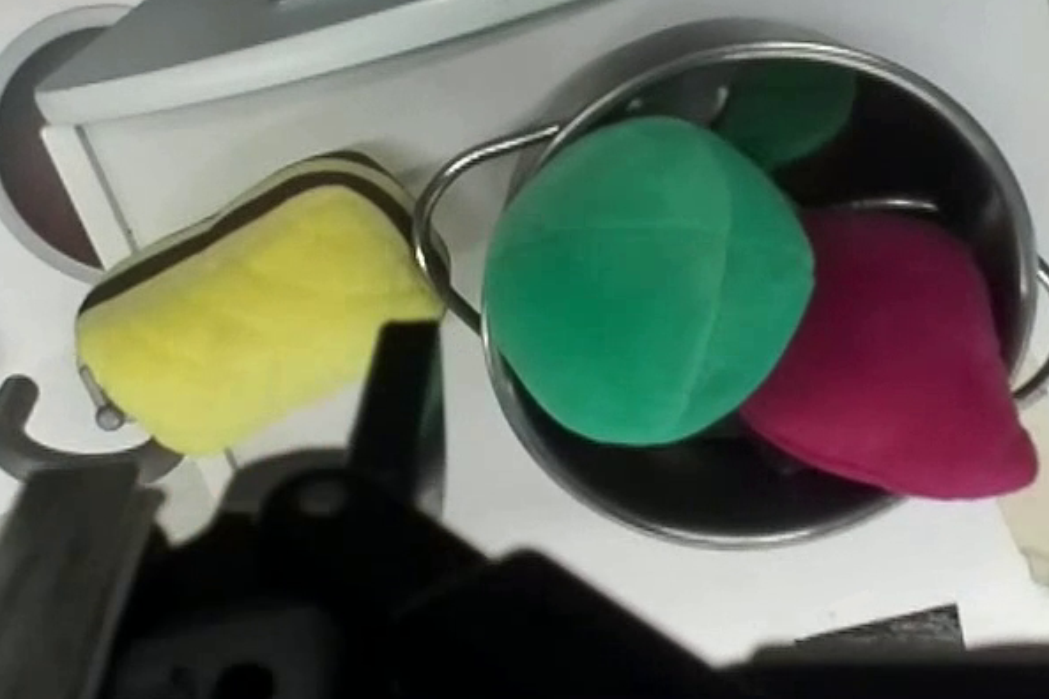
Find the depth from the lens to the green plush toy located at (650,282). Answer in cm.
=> Close to 23.5 cm.
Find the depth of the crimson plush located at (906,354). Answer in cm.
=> Close to 26.7 cm.
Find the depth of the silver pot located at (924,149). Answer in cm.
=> Close to 28.6 cm.
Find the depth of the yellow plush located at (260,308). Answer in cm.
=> Close to 28.3 cm.
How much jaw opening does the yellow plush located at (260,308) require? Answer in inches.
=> I'd say 1.9 in.
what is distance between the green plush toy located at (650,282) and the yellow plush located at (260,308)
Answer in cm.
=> About 9.5 cm.
